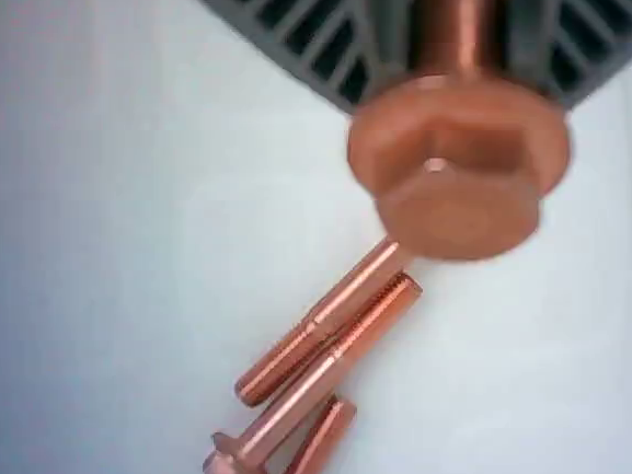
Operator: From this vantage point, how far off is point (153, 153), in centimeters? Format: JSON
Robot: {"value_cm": 34.8}
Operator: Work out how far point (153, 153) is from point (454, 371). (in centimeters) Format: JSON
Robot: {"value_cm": 24.4}
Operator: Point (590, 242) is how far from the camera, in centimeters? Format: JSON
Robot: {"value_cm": 28.5}
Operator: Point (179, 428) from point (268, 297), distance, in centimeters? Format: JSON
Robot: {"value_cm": 9.8}
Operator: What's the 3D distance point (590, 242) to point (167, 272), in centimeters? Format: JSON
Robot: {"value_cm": 26.4}
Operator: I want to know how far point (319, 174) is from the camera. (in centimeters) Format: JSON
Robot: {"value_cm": 32.2}
